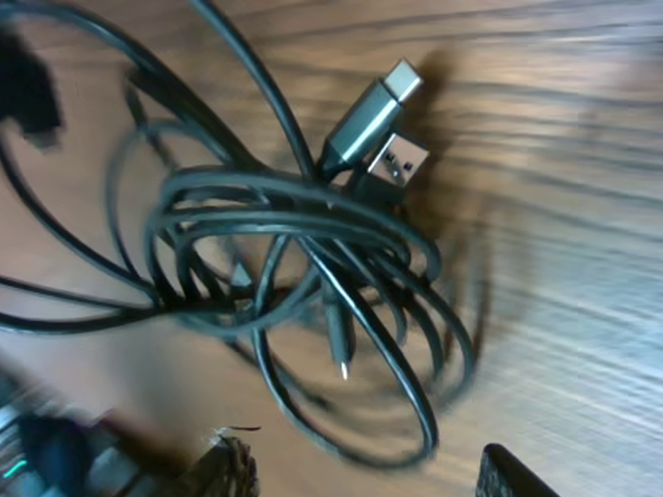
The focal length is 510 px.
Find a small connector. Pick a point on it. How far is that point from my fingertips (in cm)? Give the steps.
Where the fingertips would meet: at (370, 468), depth ≈ 9.5 cm
Small connector: at (364, 126), depth ≈ 13.9 cm
Ahead = object depth - fingertip depth = 13.9 - 9.5 = 4.4 cm
Right of the fingertips ≈ -0.2 cm
Down from the fingertips ≈ -7.7 cm
Total distance = √(ahead² + right² + down²) = √(4.4² + (-0.2)² + (-7.7)²) = 8.9 cm
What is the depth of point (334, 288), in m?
0.169
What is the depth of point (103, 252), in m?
0.343
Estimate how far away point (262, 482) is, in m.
0.385
